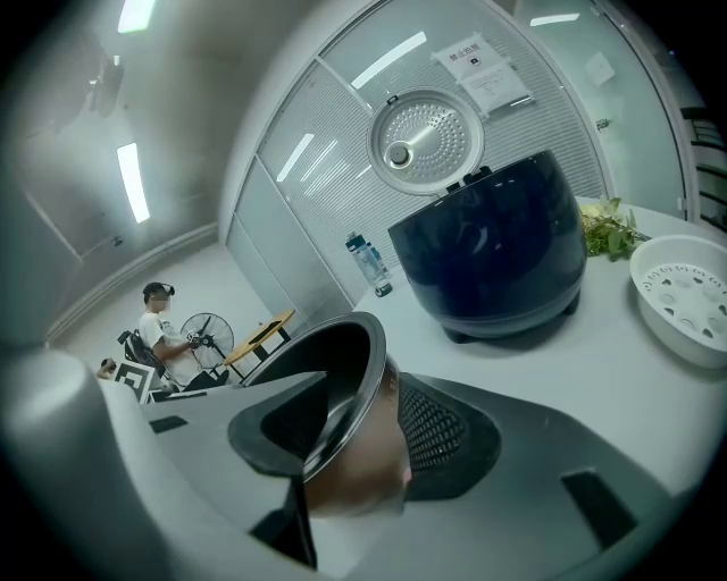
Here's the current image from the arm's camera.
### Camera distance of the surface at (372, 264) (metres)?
0.619m

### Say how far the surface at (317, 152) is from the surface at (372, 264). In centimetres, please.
113.4cm

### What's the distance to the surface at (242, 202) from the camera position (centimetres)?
184.5cm

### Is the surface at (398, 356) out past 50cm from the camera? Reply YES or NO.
NO

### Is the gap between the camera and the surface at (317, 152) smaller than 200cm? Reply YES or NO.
YES

